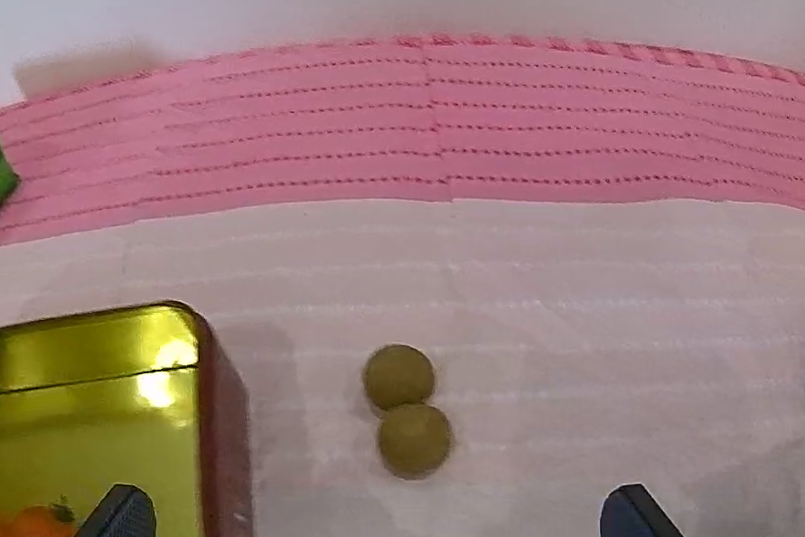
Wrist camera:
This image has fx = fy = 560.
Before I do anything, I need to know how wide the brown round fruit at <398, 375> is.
2.4 cm
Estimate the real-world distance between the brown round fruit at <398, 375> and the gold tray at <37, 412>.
15.4 cm
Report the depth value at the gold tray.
20.3 cm
